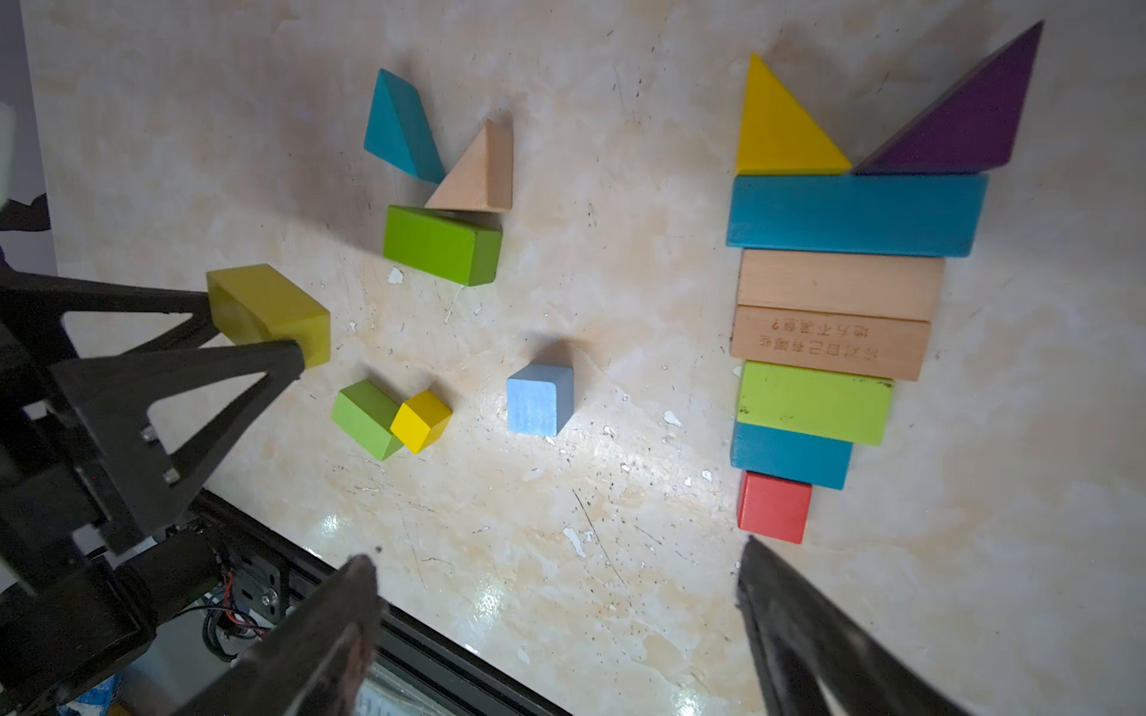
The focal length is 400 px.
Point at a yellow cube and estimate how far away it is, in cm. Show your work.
Location: (260, 309)
Opposite edges: (207, 289), (330, 331)
Size in pixels = √((330 - 207)² + (331 - 289)²) = 130 px
True size ≈ 6.3 cm
Distance = focal length · true size / size in pixels = 400 · 6.3 / 130 = 19.4 cm
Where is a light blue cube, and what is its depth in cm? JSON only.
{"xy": [539, 389], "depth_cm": 22.1}
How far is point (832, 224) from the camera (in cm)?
17.3
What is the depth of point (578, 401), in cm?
24.7
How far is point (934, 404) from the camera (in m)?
0.186
